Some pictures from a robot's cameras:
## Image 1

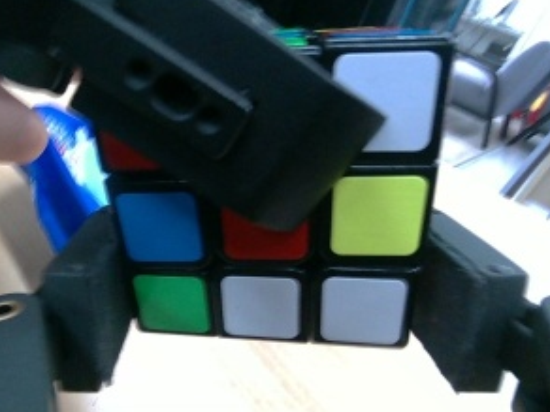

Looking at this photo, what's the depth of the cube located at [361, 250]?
The range from the camera to the cube located at [361, 250] is 0.079 m.
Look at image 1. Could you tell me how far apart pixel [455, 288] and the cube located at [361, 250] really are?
Going straight from pixel [455, 288] to the cube located at [361, 250] covers 0.017 m.
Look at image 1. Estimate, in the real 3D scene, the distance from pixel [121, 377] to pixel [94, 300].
Measured in 3D, the distance from pixel [121, 377] to pixel [94, 300] is 0.122 m.
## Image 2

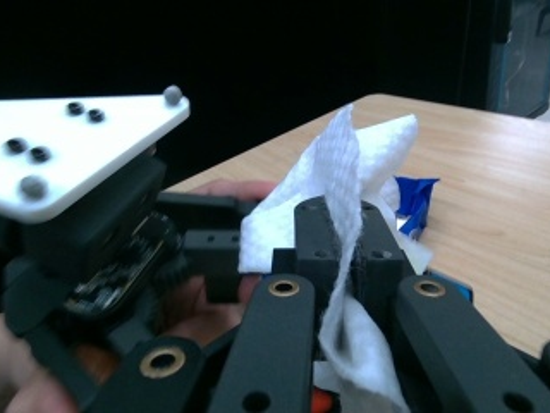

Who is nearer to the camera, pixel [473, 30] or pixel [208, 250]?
Pixel [473, 30] and pixel [208, 250] differ in depth, and the closer of them is pixel [208, 250].
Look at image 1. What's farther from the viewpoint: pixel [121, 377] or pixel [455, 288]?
Out of pixel [121, 377] and pixel [455, 288], the one further from the camera is pixel [121, 377].
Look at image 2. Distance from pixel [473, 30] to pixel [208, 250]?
As the crow flies, pixel [208, 250] to pixel [473, 30] is 1.388 m.
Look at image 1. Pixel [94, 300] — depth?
The distance from the camera to pixel [94, 300] is 0.066 m.
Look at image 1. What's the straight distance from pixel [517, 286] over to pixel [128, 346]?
Going straight from pixel [517, 286] to pixel [128, 346] covers 0.161 m.
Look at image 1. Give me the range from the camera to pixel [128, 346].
Pixel [128, 346] sits 0.181 m from the camera.
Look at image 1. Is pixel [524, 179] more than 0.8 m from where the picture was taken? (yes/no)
yes
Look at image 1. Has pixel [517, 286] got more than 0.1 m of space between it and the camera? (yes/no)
no
